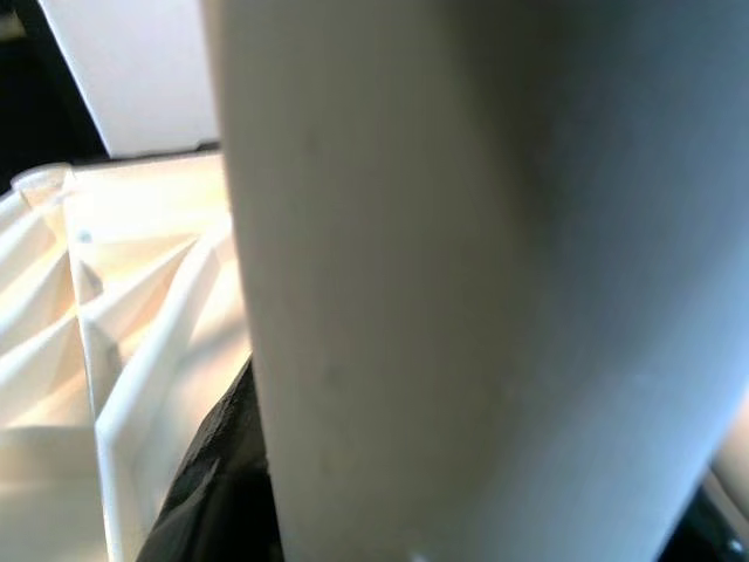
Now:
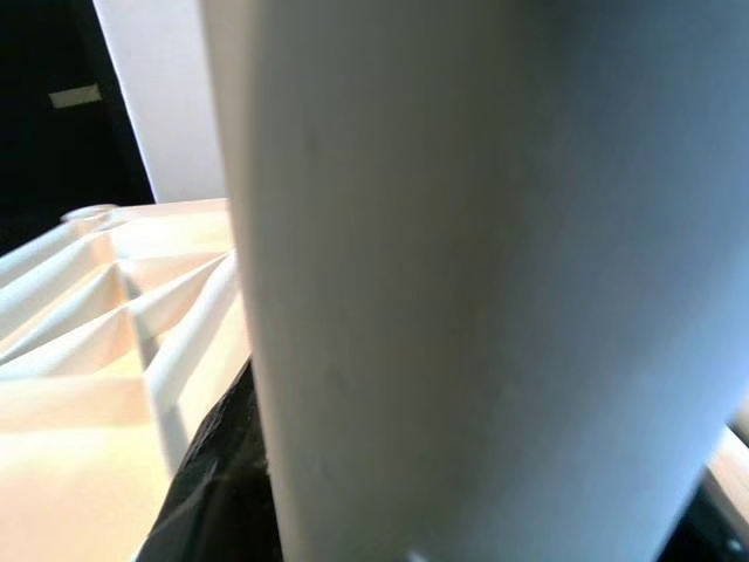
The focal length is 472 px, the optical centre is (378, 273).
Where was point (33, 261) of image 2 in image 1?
out of view
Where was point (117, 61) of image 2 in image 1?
out of view
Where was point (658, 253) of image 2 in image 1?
out of view
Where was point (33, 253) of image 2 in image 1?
out of view
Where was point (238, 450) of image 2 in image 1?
on the gripper
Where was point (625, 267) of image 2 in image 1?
out of view
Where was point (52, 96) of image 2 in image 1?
out of view
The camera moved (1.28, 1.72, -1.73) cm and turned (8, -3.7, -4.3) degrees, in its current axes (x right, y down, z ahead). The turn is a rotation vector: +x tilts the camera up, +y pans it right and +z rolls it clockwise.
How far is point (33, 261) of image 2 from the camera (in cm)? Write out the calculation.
Match in image 1: out of view, so can't triangulate
Depth ≈ 42.5 cm
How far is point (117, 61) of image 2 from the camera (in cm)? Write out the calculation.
Match in image 1: out of view, so can't triangulate
Depth ≈ 67.1 cm
